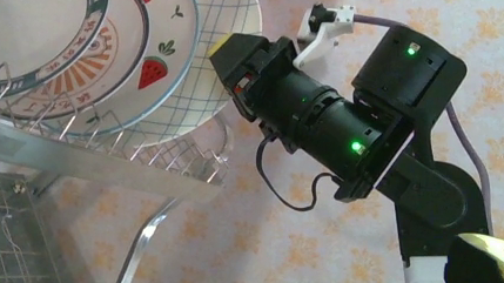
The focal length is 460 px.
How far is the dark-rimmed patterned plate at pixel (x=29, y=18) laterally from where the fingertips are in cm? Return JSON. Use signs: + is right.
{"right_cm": -16.5}

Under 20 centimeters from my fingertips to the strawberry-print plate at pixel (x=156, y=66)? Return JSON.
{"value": false}

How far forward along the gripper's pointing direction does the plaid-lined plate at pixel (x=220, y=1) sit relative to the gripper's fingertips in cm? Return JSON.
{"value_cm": 42.0}

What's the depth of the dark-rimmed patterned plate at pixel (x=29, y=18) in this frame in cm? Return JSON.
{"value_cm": 40.4}

